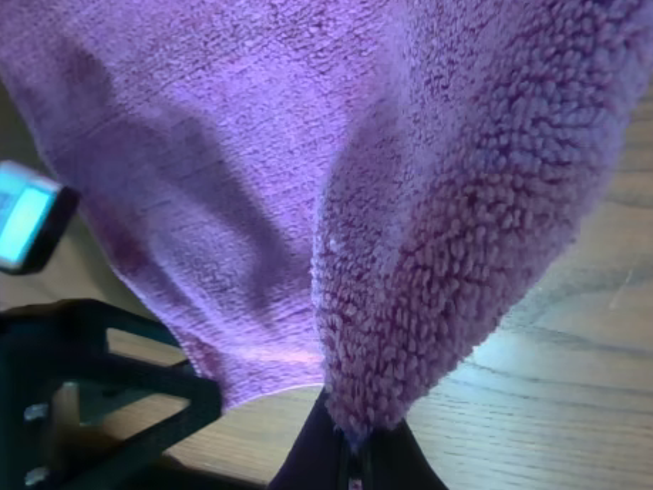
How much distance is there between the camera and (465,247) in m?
0.09

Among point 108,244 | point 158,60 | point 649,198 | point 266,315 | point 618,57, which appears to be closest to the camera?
point 618,57

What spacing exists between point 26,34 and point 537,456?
1.030 ft

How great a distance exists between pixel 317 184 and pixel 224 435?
20.3cm

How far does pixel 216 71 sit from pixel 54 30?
8.1 centimetres

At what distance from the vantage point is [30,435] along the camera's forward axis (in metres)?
0.16

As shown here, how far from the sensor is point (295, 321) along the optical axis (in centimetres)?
21.7

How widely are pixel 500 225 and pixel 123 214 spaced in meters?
0.20

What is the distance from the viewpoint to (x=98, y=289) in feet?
0.94

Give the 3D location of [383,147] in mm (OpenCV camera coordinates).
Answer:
(19, -33, 154)

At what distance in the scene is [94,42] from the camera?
7.96 inches

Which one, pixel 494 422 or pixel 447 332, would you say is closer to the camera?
pixel 447 332

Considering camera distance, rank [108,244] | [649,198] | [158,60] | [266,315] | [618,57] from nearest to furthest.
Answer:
[618,57], [649,198], [158,60], [266,315], [108,244]

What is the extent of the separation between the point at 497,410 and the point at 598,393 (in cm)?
4.7

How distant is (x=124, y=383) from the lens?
0.17 meters

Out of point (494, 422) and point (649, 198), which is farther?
point (494, 422)

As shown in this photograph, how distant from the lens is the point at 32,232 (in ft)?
0.62

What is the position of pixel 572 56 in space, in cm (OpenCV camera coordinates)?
(5.1, -3.9, 9.2)

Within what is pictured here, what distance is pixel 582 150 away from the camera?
0.299 feet

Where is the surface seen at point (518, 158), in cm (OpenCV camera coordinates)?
(3.9, -1.8, 9.2)

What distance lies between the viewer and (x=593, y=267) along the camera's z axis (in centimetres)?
17.4

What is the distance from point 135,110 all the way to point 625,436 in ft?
0.88
